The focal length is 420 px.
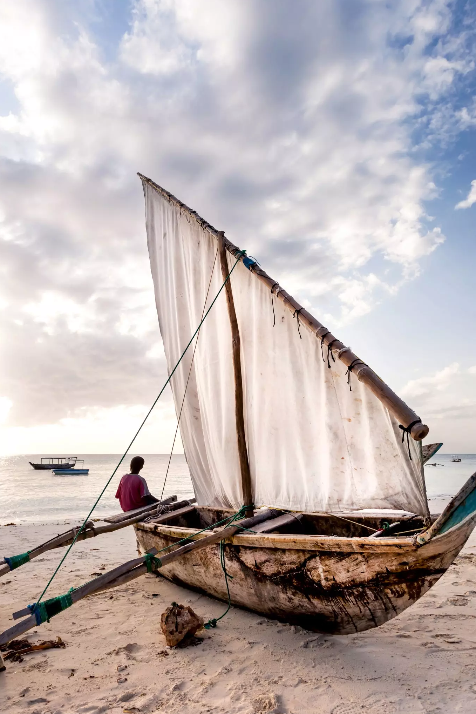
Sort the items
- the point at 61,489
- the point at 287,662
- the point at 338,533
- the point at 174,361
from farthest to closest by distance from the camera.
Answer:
1. the point at 61,489
2. the point at 174,361
3. the point at 338,533
4. the point at 287,662

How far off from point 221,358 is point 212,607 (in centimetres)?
360

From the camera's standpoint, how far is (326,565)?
13.1 ft

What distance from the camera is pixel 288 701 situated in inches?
132

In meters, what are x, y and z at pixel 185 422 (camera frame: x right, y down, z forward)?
(-0.99, 1.24, 7.96)

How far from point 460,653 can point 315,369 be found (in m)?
3.19

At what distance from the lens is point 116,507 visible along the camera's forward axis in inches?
931

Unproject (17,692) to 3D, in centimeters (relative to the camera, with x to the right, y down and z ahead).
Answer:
(-187, 284, 358)

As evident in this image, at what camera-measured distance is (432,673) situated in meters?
3.72

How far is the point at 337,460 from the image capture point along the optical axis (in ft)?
15.9

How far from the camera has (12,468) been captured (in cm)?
8022

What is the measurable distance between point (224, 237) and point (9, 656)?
602 centimetres

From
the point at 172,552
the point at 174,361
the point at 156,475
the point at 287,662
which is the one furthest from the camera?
the point at 156,475

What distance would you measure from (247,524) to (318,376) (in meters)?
2.07

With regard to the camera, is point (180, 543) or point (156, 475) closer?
point (180, 543)

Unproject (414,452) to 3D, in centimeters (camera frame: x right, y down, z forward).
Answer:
(175, 94, 411)

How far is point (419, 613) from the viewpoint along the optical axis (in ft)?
17.1

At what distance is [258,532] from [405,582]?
1786 mm

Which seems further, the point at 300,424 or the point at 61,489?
the point at 61,489

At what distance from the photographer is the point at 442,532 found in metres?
3.26

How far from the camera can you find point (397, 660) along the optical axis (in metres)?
3.97

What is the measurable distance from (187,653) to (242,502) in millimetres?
2241

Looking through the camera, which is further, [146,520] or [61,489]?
[61,489]
